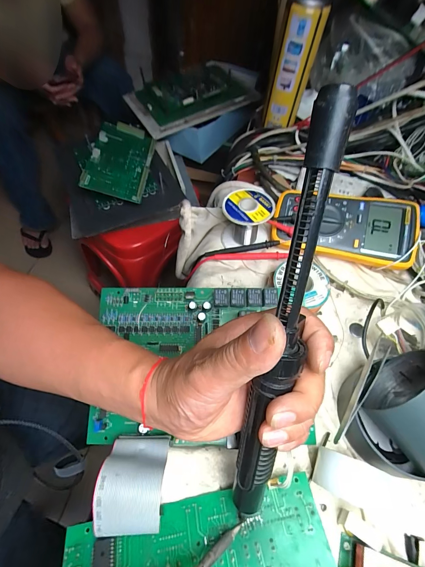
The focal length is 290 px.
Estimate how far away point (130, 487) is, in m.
0.221
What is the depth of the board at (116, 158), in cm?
61.5
